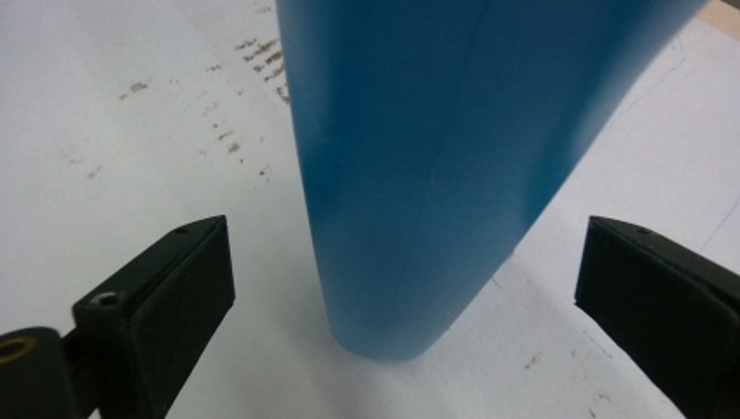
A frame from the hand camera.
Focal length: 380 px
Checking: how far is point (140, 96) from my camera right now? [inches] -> 8.4 inches.
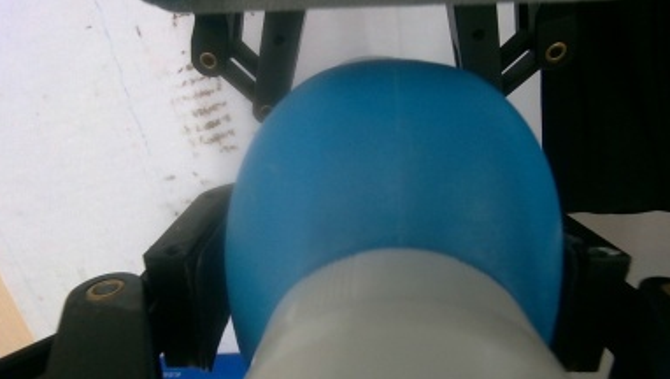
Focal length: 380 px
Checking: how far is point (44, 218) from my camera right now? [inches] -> 13.4 inches.
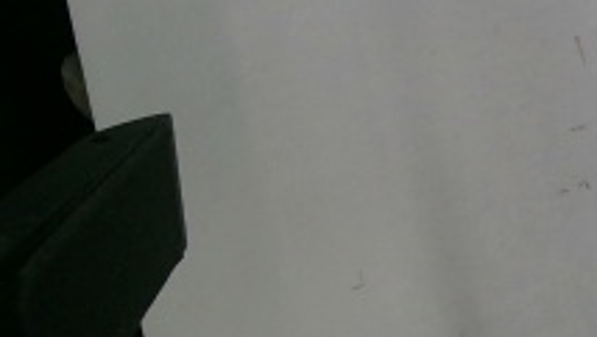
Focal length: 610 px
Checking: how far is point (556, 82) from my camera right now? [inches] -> 11.1 inches.
